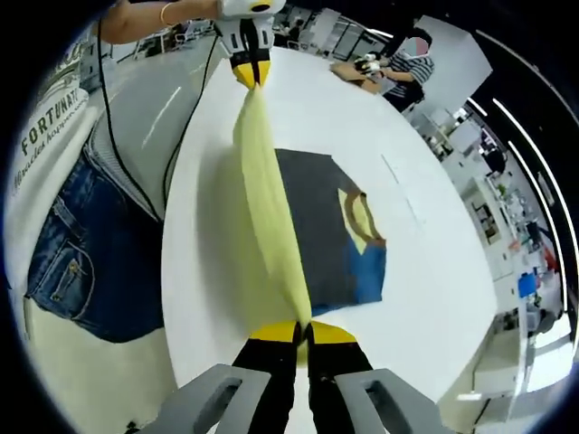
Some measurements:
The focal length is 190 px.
**is the spot at pixel (x=266, y=99) nearer to camera compared to the spot at pixel (x=330, y=239)**
No.

**Now determine: the spot at pixel (x=279, y=249) or the spot at pixel (x=287, y=141), which is farther from the camera?**
The spot at pixel (x=287, y=141).

**What depth would a depth sensor at the camera report for the spot at pixel (x=444, y=343)?**
308 millimetres.

